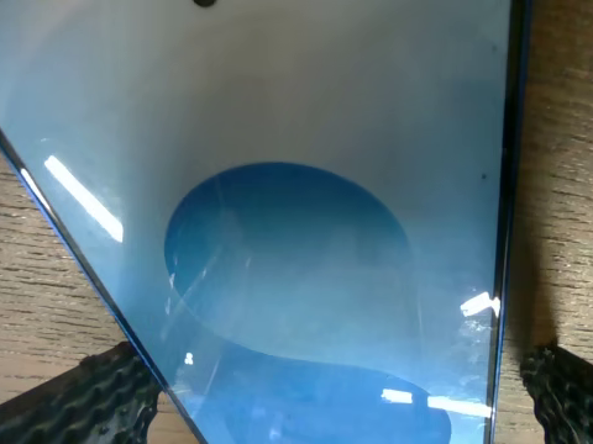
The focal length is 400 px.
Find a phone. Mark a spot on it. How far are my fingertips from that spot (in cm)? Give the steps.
Where the fingertips would meet: pixel (348, 364), depth ≈ 9.5 cm
Phone: pixel (260, 146), depth ≈ 6.6 cm
Ahead = object depth - fingertip depth = 6.6 - 9.5 = -2.9 cm
Right of the fingertips ≈ -1.4 cm
Down from the fingertips ≈ -4.6 cm
Straight-line distance = √(ahead² + right² + down²) = √((-2.9)² + (-1.4)² + (-4.6)²) = 5.6 cm
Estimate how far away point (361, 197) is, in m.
0.070
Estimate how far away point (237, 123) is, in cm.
6.4
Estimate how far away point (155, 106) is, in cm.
6.3
